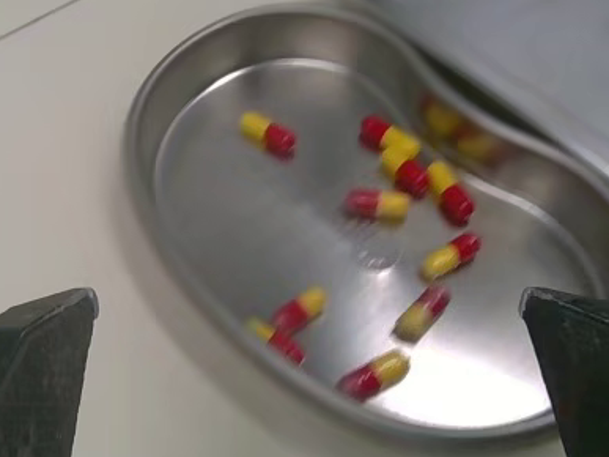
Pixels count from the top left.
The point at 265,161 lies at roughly 21.6 cm from the camera.
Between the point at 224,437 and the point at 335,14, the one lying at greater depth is the point at 335,14.
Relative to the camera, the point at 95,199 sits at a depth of 20.9 cm.
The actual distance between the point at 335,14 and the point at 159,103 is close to 7.7 cm.
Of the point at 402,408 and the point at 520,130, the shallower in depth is the point at 402,408.
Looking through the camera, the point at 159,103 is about 20.9 cm away.
